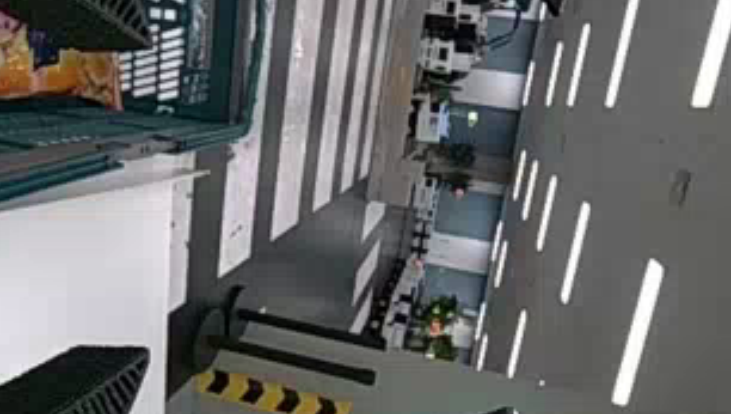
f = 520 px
Checking: how far is the point at [206, 293] from my camera right now?
(A) 948 cm
(B) 613 cm
(C) 396 cm
(D) 256 cm
Answer: D
depth of the point at [283, 56]
(A) 299 cm
(B) 180 cm
Answer: A
What's the straight distance from the point at [629, 72] over to the point at [600, 49]?
(A) 355 cm
(B) 156 cm
(C) 235 cm
Answer: B
Is the point at [600, 49] further away from the camera than the point at [629, 72]?
(A) No
(B) Yes
Answer: B
How far does the camera sit from the point at [369, 235]?
(A) 1395 cm
(B) 743 cm
Answer: B
The point at [646, 233] is how far from the camera?
(A) 431 cm
(B) 737 cm
Answer: A
distance camera the point at [385, 92]
(A) 445 cm
(B) 671 cm
Answer: B
